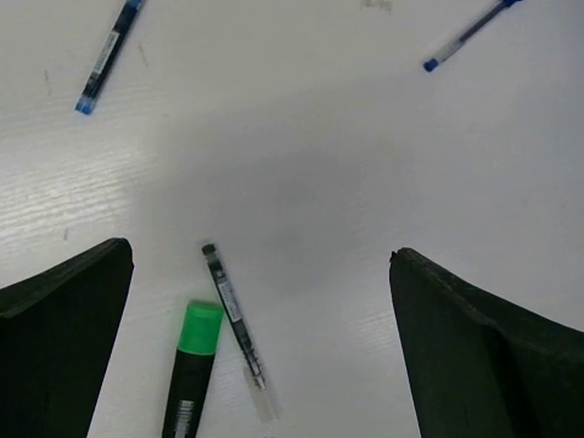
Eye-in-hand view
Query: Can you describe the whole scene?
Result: Several slim pens and one thick marker-like item lie spread out on a whitish, slightly marked surface. Two dark gripper fingers reach in from the left and right edges. The middle of the surface is empty and somewhat shaded.
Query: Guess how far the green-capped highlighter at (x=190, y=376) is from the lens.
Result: 33.3cm, roughly.
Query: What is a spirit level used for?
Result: It is used to check whether a surface is perfectly horizontal or vertical.
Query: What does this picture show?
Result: It shows a few pens and a thicker green-and-black marker lying on a pale surface, with two dark gripper fingers at the sides.
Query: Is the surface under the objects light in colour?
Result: Yes, the surface is a pale, whitish colour.
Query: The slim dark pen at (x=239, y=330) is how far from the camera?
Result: Its depth is about 34.6cm.
